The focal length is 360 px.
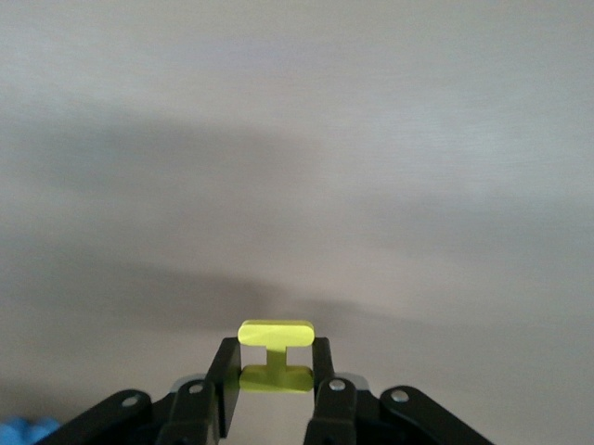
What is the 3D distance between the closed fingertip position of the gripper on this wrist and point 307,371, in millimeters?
21

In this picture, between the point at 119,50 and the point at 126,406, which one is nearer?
the point at 126,406

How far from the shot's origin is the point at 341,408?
0.10 m

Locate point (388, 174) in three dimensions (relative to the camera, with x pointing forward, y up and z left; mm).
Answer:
(187, 26, -46)

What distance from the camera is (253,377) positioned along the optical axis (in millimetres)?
148

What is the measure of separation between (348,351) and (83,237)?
0.16m

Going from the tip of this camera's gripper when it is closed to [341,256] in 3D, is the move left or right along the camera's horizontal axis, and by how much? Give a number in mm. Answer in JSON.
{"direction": "right", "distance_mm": 34}

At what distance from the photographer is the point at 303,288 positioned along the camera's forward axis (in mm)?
199

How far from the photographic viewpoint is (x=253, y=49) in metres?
0.17

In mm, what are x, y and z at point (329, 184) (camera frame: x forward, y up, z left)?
(187, 20, -15)

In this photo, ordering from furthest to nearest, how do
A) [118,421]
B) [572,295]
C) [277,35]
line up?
1. [572,295]
2. [277,35]
3. [118,421]

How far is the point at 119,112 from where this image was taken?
17.8 cm

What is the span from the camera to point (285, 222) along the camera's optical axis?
19.1 centimetres

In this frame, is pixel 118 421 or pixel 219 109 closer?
pixel 118 421

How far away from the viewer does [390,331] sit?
0.20 metres

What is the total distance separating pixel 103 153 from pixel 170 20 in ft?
0.24

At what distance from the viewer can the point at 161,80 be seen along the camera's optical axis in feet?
0.58

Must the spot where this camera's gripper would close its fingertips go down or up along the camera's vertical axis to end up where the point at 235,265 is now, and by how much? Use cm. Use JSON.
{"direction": "up", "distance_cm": 3.7}

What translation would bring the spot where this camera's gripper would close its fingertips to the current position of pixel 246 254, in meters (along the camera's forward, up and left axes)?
(0.031, 0.043, 0.018)

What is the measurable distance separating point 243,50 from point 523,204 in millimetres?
166

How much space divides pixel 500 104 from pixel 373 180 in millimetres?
74

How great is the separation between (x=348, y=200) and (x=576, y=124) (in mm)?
123

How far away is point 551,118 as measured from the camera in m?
0.18

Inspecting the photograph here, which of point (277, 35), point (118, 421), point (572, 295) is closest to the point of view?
point (118, 421)

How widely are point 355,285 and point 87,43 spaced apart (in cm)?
18.2

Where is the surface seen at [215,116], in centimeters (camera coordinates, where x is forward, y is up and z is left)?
(18.0, 5.4, 4.2)
